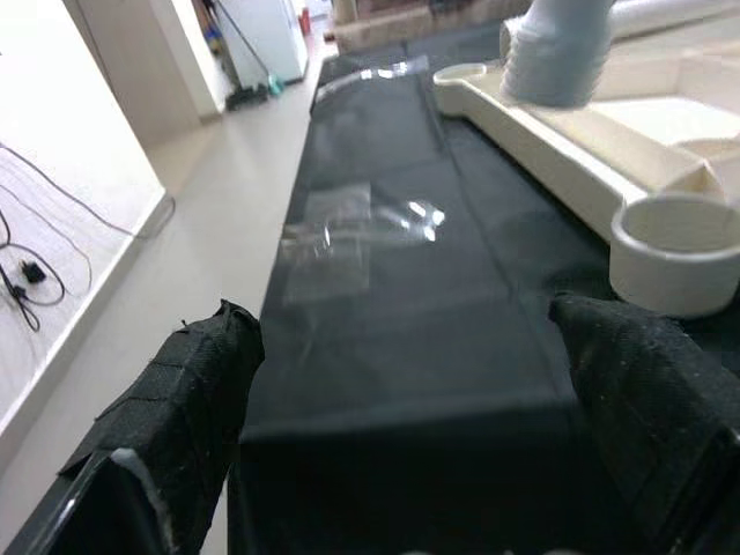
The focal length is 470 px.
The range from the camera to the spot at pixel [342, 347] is 10.0 inches.
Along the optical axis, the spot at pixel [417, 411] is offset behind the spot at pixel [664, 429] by 5.7 inches.
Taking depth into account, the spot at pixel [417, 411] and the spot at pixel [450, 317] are 2.5 inches apart.
